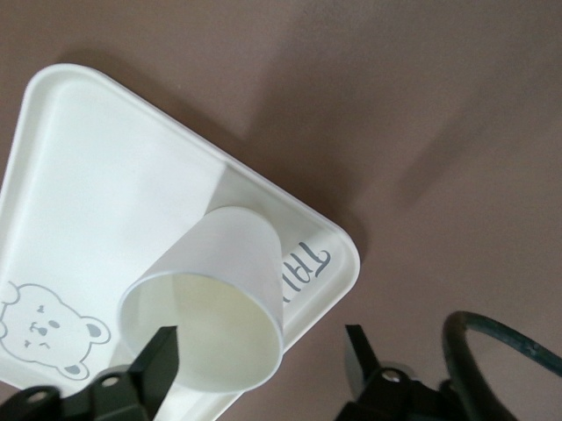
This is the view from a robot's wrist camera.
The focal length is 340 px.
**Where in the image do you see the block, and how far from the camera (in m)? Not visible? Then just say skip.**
skip

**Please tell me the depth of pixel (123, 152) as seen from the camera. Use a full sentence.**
The depth at pixel (123, 152) is 0.205 m.

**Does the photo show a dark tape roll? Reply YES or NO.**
NO

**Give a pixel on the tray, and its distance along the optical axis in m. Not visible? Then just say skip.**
(80, 174), 0.216 m

